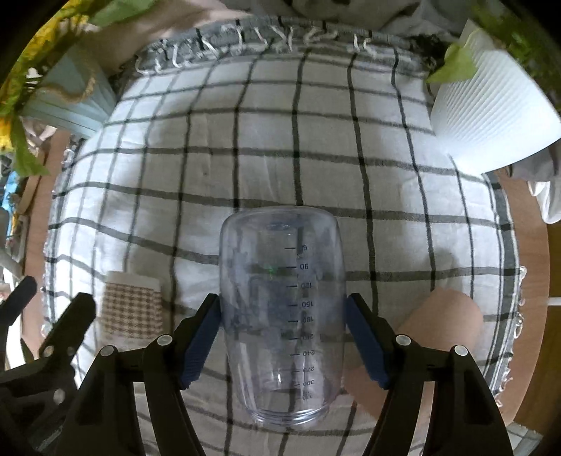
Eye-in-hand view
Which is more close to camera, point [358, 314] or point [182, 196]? Point [358, 314]
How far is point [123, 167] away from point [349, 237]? 26.4 cm
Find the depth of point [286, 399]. 9.8 cm
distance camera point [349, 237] 17.1 cm
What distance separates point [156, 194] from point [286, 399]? 20.9 cm
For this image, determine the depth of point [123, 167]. 19.8 cm
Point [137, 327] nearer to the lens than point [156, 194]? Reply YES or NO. YES
